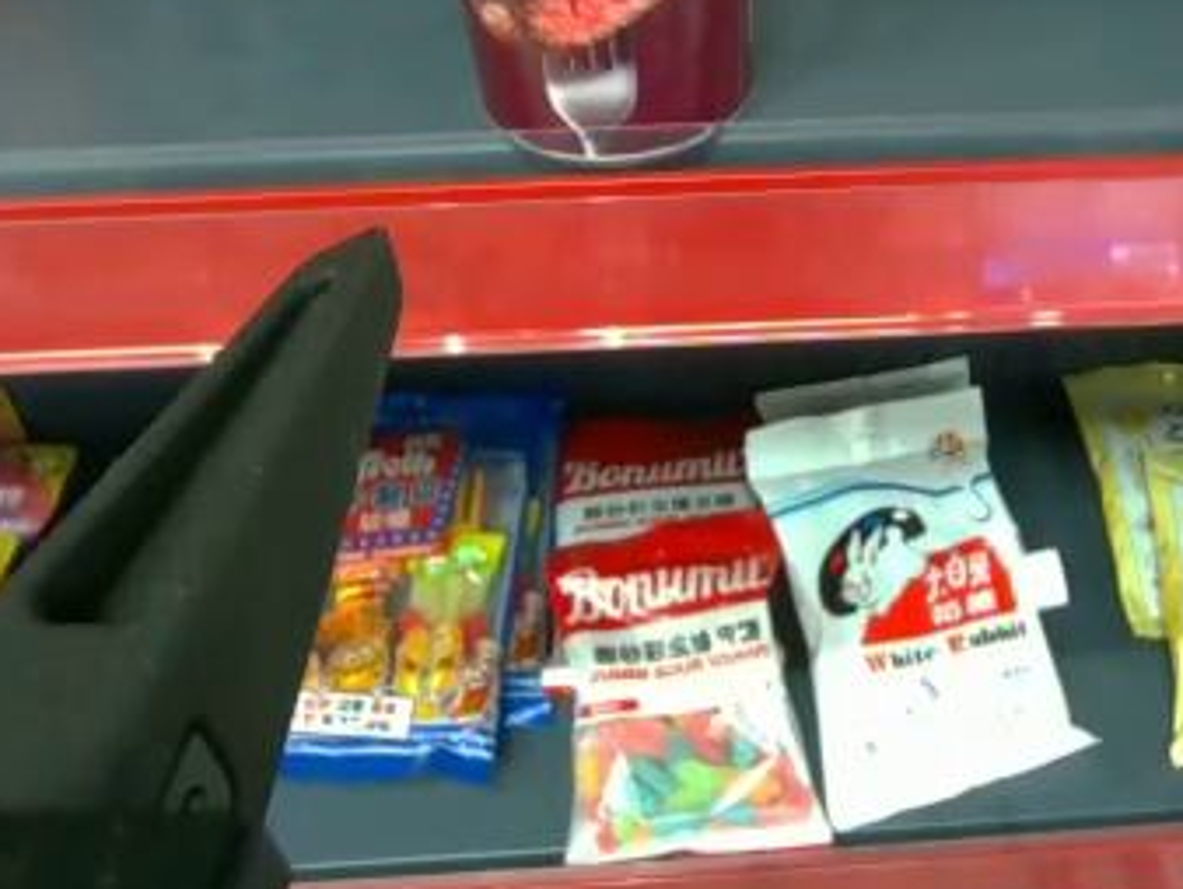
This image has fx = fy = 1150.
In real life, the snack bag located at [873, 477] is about 21.1 centimetres long.
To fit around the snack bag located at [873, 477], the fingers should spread 12.3 centimetres.
